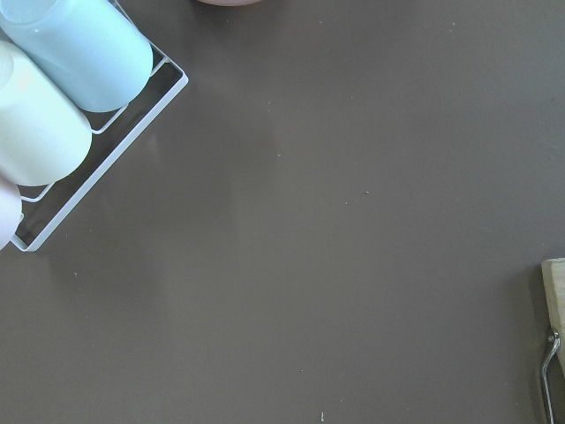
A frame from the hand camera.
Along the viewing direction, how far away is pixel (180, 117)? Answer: about 399 millimetres
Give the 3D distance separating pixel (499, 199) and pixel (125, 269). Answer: about 355 millimetres
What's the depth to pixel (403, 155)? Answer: about 387 millimetres
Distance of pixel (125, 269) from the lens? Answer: about 388 millimetres
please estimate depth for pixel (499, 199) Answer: about 380 millimetres
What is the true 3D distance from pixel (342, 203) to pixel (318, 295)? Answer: about 88 millimetres
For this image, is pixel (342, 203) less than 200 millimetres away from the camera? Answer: no
